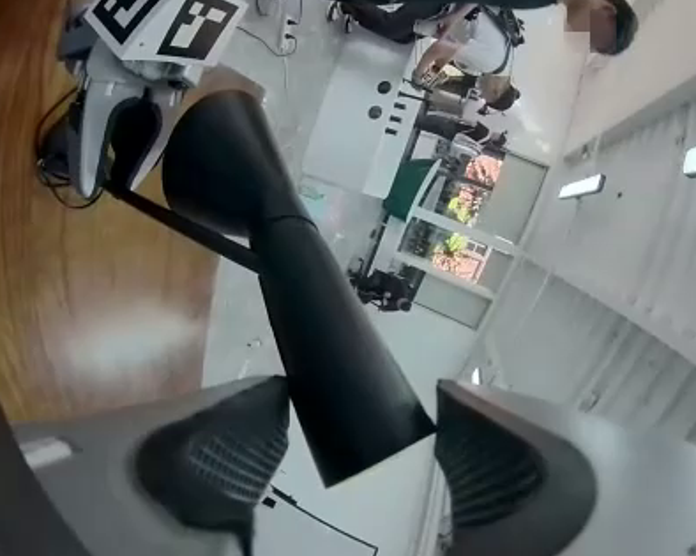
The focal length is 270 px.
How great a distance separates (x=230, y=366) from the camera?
2524 mm

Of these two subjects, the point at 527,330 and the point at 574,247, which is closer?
the point at 574,247

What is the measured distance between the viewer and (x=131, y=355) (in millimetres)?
531

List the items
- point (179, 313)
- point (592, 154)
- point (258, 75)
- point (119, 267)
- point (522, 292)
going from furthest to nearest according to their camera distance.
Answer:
point (522, 292)
point (592, 154)
point (258, 75)
point (179, 313)
point (119, 267)

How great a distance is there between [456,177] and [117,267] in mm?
5440

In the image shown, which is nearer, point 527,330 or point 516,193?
point 527,330

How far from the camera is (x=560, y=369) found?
2.28 m

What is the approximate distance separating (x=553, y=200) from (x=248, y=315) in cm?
509.8

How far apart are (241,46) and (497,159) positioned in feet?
16.29

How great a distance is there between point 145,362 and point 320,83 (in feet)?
6.38

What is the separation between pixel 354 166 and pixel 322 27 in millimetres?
1011

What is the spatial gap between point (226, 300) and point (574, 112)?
635.4 centimetres

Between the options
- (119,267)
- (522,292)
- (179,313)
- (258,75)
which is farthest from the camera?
(522,292)

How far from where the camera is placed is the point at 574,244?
2791 millimetres

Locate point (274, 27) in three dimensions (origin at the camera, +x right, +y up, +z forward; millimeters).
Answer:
(-414, 1320, 1048)

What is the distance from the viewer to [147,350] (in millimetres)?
572

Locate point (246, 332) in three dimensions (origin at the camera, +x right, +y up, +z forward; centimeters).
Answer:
(-99.4, -54.6, 254.9)

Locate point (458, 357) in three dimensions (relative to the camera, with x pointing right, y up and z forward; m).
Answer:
(2.144, -1.595, 4.955)

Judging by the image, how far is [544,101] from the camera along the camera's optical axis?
144.48 inches

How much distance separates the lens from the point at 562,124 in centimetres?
366.1

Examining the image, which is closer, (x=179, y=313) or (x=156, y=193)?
(x=156, y=193)

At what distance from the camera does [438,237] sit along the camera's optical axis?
5.16 m

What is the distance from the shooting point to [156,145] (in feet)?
0.68
